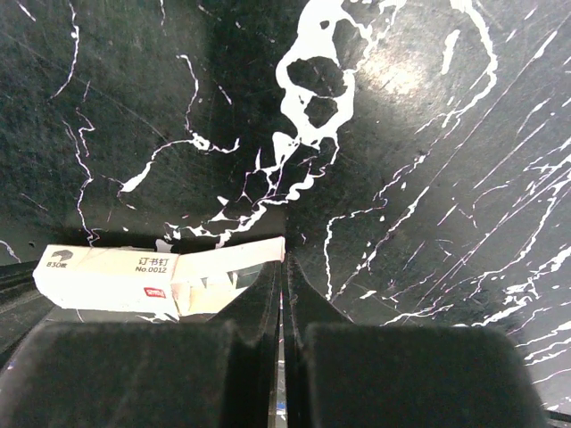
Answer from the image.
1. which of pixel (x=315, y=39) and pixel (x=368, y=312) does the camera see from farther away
Comparing pixel (x=368, y=312) and pixel (x=315, y=39), the more distant object is pixel (x=368, y=312).
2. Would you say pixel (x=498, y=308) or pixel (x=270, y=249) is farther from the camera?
Between pixel (x=270, y=249) and pixel (x=498, y=308), the one that lies farther from the camera is pixel (x=498, y=308).
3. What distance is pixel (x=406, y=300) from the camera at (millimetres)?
The distance between the lens and pixel (x=406, y=300) is 176 mm.
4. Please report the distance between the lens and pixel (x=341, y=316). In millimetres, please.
From the lens, pixel (x=341, y=316) is about 83 mm away.
